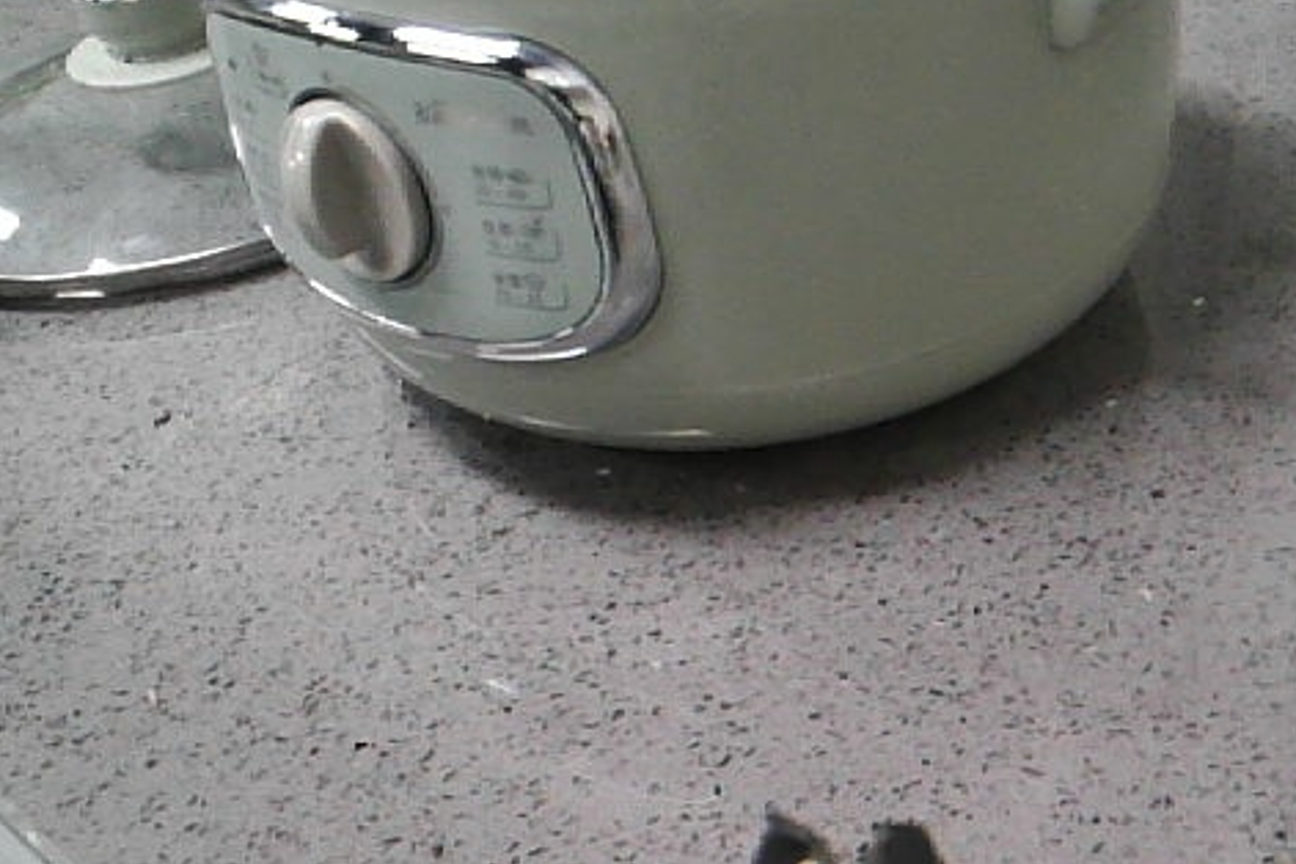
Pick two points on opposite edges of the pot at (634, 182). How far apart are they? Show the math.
Actual size: about 21.5 cm
Edges: (249, 184), (1159, 184)
Size in the image = 1159 - 249 = 910 px
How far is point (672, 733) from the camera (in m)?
0.277
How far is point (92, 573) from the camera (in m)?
0.327
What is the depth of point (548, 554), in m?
0.320
